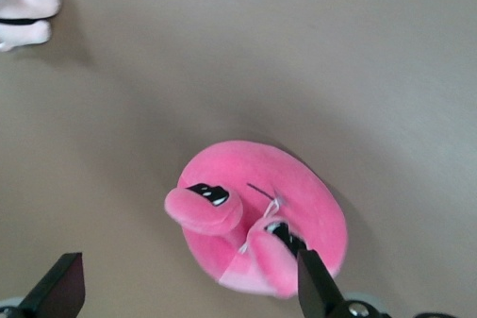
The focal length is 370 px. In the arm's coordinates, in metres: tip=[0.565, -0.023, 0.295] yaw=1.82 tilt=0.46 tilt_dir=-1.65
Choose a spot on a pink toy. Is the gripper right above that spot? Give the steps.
Pink toy: at (249, 206)
Spot straight below the gripper: (285, 196)
Offset right in the picture ≈ -0.024 m
Offset up in the picture ≈ -0.005 m
Picture right, in the arm's axes = (cos(yaw), sin(yaw)) = (cos(1.82), sin(1.82)) = (-0.247, 0.969)
Picture up, in the arm's axes = (-sin(yaw), cos(yaw)) = (-0.969, -0.247)
Move = offset right × picture right + offset up × picture up = -0.024 × (-0.247, 0.969) + (-0.005) × (-0.969, -0.247) = (0.011, -0.022) m
Target = tip + move = (0.565, -0.023) + (0.011, -0.022) = (0.576, -0.045) m
Length of the move = √(0.011² + (-0.022)²) = 0.025 m
Lined up (within 0.02 m)? 0.025 ≥ 0.02, so no
